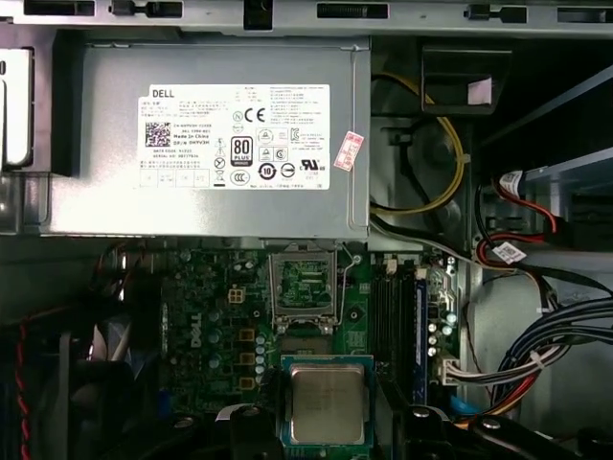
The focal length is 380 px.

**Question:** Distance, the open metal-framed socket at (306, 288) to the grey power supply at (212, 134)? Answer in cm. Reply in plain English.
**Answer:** It's about 16.7 centimetres.

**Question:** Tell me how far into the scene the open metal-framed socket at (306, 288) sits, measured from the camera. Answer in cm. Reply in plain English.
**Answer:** 29.3 centimetres, roughly.

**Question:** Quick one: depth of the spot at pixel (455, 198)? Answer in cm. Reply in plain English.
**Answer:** Depth: 30.4 centimetres.

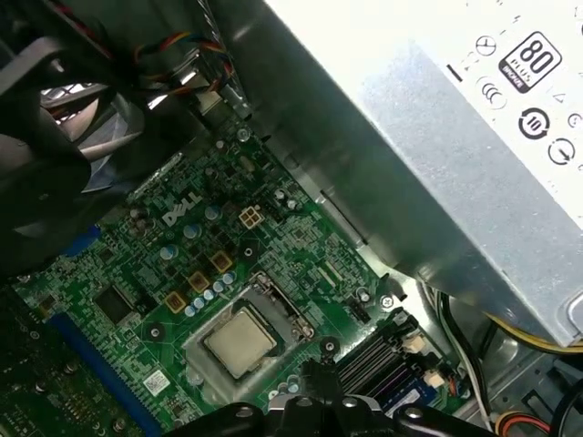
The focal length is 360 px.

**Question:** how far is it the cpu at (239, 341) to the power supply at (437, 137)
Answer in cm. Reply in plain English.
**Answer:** Straight line: 17.4 centimetres.

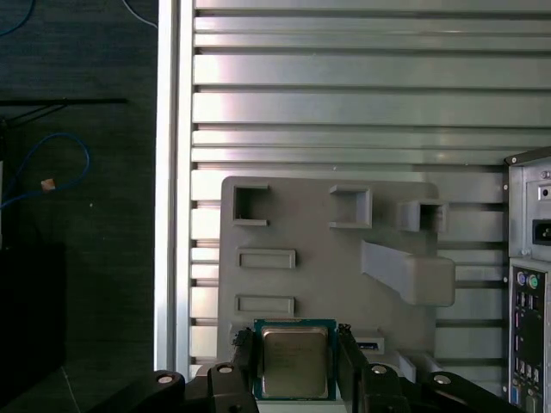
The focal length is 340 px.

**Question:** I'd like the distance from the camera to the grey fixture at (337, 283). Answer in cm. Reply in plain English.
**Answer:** Its depth is about 33.9 centimetres.

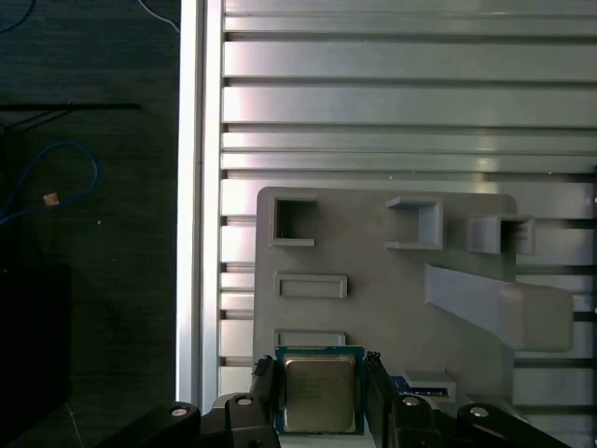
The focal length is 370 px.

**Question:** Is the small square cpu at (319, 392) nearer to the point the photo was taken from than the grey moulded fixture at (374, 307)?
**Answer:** Yes

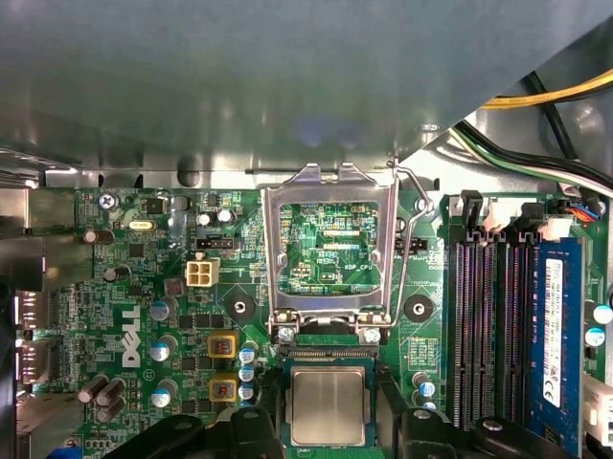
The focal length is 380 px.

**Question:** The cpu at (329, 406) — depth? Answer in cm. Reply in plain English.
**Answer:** 15.1 centimetres, roughly.

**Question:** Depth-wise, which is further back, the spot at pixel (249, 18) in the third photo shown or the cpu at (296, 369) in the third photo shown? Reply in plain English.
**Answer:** Farther: the spot at pixel (249, 18) in the third photo shown

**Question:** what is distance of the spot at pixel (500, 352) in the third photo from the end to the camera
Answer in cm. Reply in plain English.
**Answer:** About 34.5 centimetres.

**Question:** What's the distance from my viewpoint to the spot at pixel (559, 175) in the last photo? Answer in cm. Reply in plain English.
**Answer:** 15.5 centimetres or so.

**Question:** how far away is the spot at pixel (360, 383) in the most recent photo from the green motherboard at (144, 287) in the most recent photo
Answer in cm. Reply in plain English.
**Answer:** Approximately 9.8 centimetres.

